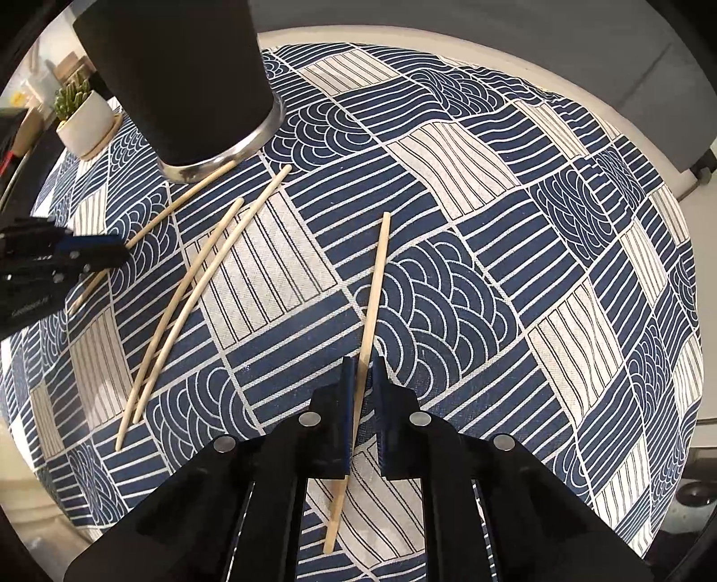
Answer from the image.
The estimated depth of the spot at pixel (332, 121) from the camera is 18 cm.
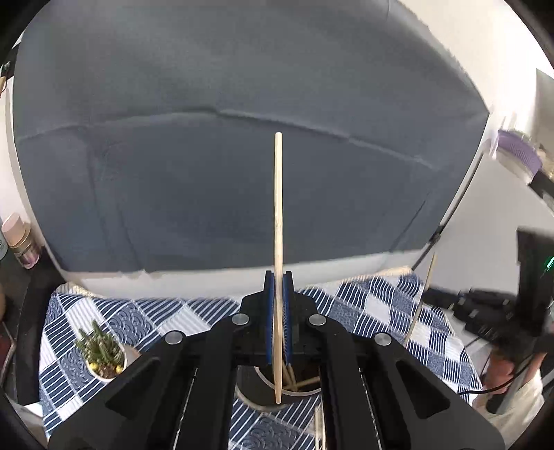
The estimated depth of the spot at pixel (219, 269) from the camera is 44 cm.
